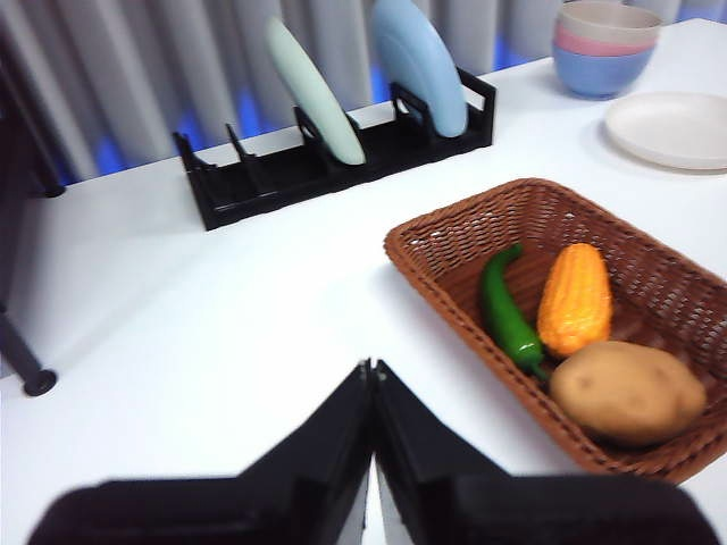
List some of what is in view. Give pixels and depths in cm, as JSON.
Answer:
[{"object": "basket", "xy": [453, 233], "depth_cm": 50.3}]

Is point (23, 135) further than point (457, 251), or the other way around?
point (23, 135)

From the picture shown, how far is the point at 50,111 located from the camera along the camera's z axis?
2.254ft

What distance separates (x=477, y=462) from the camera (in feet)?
0.269

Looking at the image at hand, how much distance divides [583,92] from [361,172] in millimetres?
399

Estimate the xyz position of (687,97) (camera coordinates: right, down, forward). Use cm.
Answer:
(45.2, -25.3, 74.2)

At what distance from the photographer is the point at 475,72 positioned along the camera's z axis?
0.940 meters

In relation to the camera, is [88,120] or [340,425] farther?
[88,120]

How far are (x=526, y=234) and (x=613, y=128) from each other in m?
0.274

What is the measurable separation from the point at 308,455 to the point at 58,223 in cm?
70.7

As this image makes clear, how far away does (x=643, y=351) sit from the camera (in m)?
0.342

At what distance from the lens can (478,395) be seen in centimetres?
41.3

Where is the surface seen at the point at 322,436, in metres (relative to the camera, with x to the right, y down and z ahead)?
(-0.009, 0.029, 0.090)

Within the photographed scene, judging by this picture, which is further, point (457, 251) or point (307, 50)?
point (307, 50)

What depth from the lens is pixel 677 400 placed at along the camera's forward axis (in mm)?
316

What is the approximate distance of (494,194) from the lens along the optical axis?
510 mm

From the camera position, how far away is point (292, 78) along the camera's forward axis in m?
0.558

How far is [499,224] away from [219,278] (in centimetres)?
29.8
